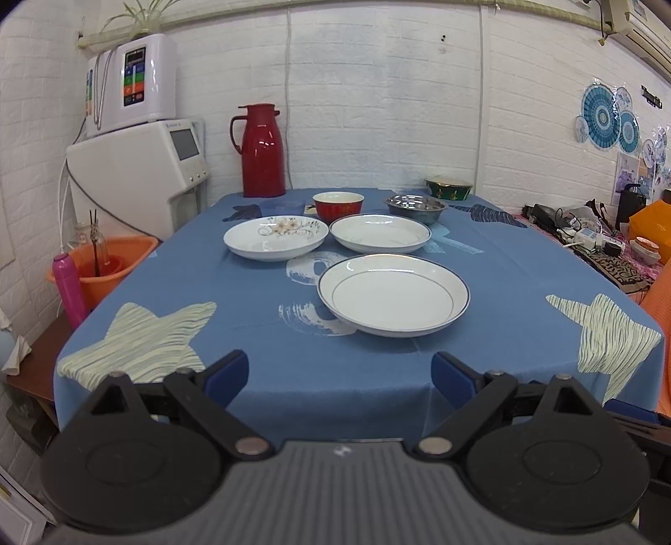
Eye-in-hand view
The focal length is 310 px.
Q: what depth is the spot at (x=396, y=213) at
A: 65.7 centimetres.
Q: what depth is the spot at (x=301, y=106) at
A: 91.0 centimetres.
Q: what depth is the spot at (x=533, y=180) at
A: 106.2 centimetres.
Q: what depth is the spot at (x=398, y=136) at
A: 97.8 centimetres.
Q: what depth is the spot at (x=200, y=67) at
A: 80.1 centimetres.
